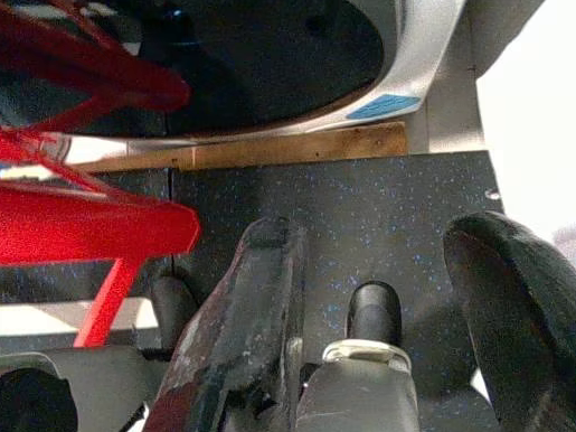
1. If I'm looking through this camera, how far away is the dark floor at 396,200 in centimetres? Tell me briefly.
Roughly 63 centimetres.
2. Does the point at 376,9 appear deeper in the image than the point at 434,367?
no
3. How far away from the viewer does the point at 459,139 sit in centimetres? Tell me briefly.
71 centimetres from the camera.
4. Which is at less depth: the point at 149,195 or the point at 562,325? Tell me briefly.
The point at 562,325 is in front.
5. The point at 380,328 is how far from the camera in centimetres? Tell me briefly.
Its depth is about 56 centimetres.
